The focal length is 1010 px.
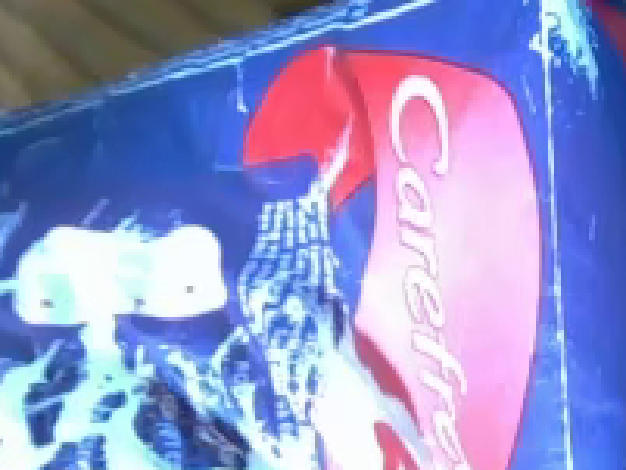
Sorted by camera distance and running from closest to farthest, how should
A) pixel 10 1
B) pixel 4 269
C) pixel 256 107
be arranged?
pixel 256 107 < pixel 4 269 < pixel 10 1

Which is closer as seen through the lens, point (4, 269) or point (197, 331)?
point (197, 331)

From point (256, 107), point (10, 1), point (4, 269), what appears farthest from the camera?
point (10, 1)

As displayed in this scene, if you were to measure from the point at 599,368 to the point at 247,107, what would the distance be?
0.165ft

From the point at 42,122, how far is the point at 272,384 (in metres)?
0.055

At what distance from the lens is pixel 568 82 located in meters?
0.079

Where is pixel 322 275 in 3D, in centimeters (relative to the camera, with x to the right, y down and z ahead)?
(0.1, 0.4, 10.0)

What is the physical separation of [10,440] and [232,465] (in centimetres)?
3.4

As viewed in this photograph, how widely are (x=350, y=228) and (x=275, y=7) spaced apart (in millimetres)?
117

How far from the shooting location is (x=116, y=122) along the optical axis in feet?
0.422

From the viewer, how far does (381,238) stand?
9.4 cm

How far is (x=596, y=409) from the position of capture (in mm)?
76

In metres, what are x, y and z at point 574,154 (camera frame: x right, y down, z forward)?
(0.021, -0.006, 0.078)

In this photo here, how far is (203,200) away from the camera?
4.48 inches

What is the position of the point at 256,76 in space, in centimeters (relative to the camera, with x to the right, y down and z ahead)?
(-0.5, -1.6, 11.0)

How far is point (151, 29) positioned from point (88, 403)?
0.132 meters

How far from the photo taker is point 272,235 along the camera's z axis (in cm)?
10.6

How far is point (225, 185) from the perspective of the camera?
0.112m

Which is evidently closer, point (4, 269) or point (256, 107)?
point (256, 107)

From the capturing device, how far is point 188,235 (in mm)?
115

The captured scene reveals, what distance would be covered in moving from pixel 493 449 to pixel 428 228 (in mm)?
20

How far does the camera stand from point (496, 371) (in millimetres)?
82

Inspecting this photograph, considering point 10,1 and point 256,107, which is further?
point 10,1
